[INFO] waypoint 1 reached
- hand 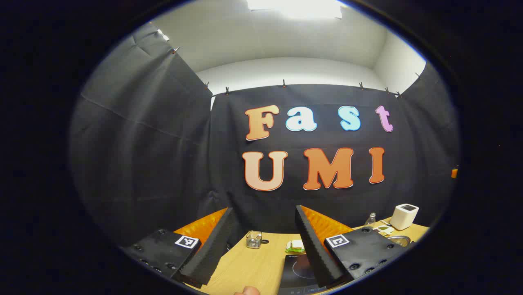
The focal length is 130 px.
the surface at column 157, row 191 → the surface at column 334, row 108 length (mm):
1339
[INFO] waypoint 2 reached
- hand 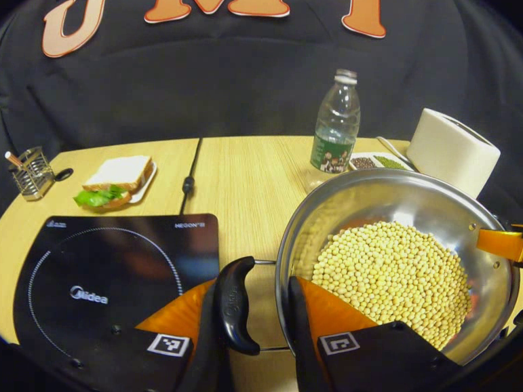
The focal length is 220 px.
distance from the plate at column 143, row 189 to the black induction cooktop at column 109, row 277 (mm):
216
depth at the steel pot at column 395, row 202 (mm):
229
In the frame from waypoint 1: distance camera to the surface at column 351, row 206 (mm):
691
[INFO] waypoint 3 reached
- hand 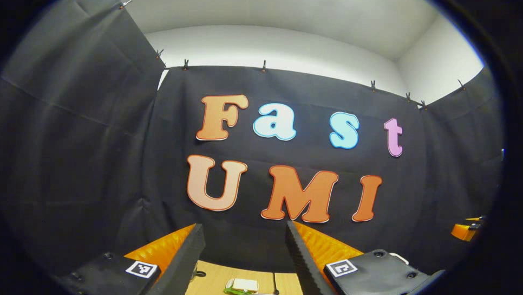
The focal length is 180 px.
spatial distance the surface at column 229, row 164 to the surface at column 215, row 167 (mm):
78
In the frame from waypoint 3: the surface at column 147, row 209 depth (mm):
762
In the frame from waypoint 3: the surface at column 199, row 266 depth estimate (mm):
656
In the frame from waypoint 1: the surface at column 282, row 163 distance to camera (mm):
893
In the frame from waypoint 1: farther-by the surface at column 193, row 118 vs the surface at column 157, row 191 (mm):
412
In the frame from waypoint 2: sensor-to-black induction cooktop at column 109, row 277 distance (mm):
171
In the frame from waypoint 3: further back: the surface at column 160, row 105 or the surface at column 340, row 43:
surface at column 340, row 43
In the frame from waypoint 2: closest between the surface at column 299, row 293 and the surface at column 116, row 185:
surface at column 299, row 293
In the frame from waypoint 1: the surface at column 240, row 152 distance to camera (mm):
1017
